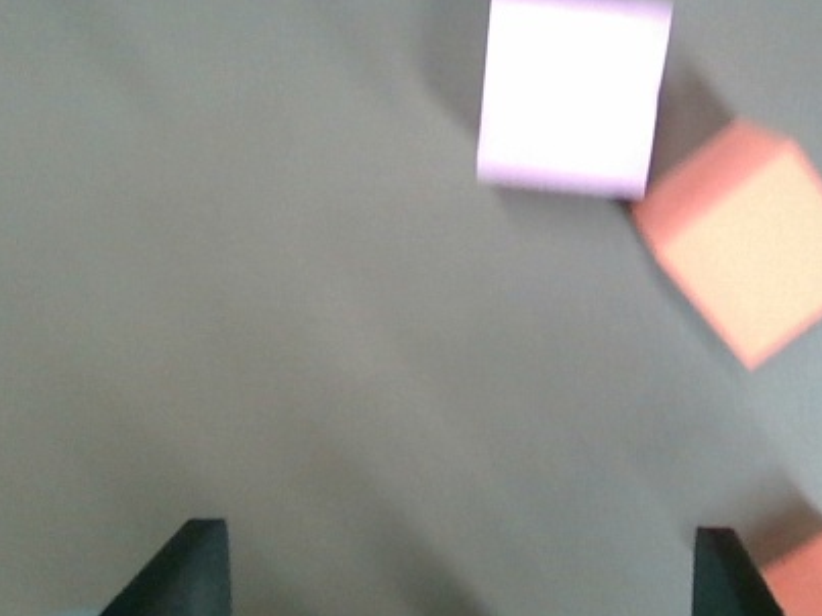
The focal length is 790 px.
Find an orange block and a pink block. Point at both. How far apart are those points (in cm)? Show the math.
Orange block: at (743, 223), depth ≈ 27.9 cm
Pink block: at (576, 54), depth ≈ 26.3 cm
Gap in the image plane ≈ 8.2 cm
Depth gap = 27.9 − 26.3 = 1.6 cm
Straight-line distance = √(gap in the image plane² + depth gap²) = √(8.2² + 1.6²) = 8.4 cm
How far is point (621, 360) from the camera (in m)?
0.361
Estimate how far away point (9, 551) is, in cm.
38.9
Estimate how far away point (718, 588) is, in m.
0.132
